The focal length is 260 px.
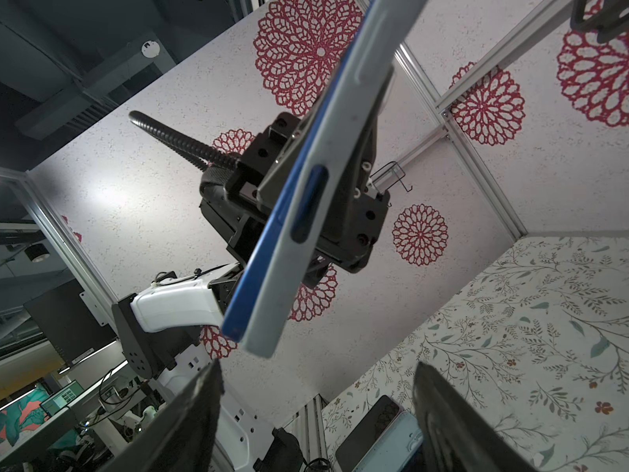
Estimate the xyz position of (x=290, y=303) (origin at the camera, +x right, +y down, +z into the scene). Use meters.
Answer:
(-0.007, 0.019, 0.079)

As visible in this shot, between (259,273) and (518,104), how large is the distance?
0.74 m

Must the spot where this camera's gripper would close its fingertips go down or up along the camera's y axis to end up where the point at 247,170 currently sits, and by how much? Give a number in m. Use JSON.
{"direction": "up", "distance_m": 0.088}

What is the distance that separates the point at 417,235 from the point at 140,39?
2.81 meters

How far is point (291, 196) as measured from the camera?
0.246 feet

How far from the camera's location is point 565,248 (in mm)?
571

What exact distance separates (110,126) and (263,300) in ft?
2.93

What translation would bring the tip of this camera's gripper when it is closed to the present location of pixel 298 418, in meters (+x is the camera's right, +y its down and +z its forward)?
(-0.044, 0.413, 0.627)

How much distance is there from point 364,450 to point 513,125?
0.73 metres

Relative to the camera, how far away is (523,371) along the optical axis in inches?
16.29

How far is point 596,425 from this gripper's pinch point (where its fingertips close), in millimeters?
415

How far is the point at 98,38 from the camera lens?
8.085ft

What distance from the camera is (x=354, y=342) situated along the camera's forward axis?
0.76 meters

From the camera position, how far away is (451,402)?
0.07 metres

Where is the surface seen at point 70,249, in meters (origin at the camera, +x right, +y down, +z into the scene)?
(-0.630, 0.031, 0.694)

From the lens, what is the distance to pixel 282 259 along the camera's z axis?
7.5 centimetres

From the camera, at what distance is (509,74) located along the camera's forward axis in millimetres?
549

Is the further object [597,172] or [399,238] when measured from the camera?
[399,238]

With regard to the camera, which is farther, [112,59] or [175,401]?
[112,59]

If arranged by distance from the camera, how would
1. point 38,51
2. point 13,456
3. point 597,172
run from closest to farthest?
point 597,172
point 13,456
point 38,51

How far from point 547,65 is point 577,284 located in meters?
0.39

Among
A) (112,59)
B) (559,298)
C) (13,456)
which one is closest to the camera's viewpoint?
(559,298)

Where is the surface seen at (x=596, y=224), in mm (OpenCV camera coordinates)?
(626, -24, 569)

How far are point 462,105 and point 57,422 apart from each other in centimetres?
136.5

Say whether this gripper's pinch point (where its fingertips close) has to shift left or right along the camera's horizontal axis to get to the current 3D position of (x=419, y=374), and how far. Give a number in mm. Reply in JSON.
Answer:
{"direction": "right", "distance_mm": 36}

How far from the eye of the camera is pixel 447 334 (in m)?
0.60

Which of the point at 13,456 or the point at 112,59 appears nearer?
the point at 13,456
